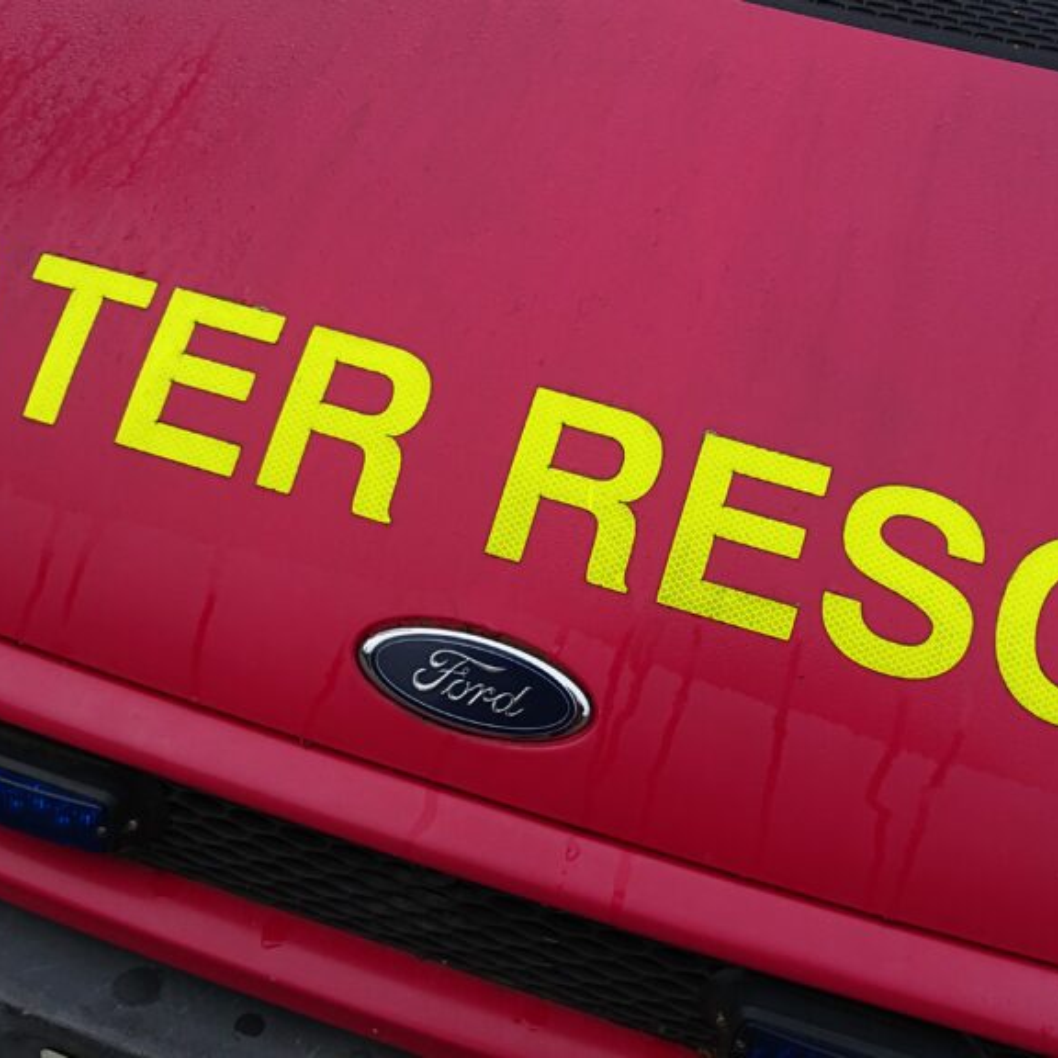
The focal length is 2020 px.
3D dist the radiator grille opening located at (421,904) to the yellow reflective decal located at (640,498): 0.3 m
